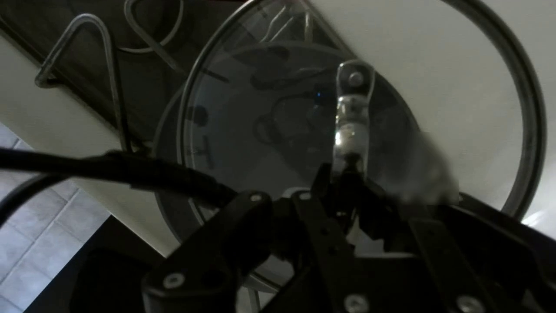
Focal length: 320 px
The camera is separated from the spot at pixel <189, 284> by 3 in.
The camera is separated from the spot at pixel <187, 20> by 12 in.
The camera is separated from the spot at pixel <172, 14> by 11 in.
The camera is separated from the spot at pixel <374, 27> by 11 in.
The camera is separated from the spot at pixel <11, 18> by 12 in.
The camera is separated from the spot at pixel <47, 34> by 12 in.
